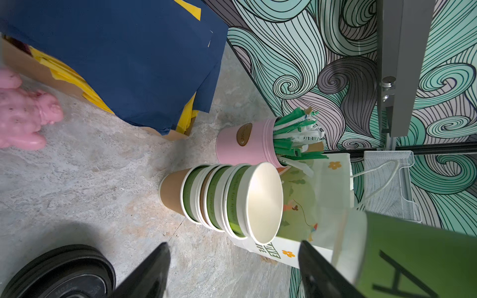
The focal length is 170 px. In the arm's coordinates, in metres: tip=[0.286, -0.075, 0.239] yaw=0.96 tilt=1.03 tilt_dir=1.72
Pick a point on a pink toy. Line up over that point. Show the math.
Pink toy: pixel (42, 112)
Spot straight below the gripper: (106, 210)
Error right in the picture ≈ -0.075 m
Error up in the picture ≈ 0.106 m
Picture right, in the arm's axes = (cos(yaw), sin(yaw)) = (cos(0.96), sin(0.96)) = (0.574, 0.819)
Picture up, in the arm's axes = (-sin(yaw), cos(yaw)) = (-0.819, 0.574)
Move = error right * picture right + error up * picture up = -0.075 * (0.574, 0.819) + 0.106 * (-0.819, 0.574) = (-0.130, -0.001) m
New position = tip + move = (0.286, -0.075) + (-0.130, -0.001) = (0.156, -0.076) m
Length of the move = sqrt((-0.130)^2 + (-0.001)^2) = 0.130 m
Lined up to begin with (within 0.02 m)? 0.130 >= 0.02, so no
